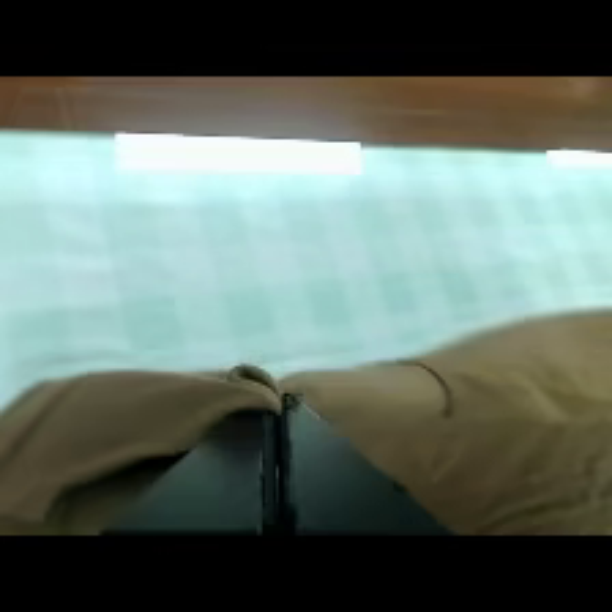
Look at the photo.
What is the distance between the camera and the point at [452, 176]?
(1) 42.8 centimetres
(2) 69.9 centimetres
(2)
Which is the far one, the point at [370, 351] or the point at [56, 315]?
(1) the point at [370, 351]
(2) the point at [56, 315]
(1)
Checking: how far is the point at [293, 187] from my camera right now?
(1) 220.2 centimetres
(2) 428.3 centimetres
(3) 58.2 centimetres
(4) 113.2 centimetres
(3)
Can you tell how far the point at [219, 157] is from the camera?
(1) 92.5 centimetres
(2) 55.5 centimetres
(2)
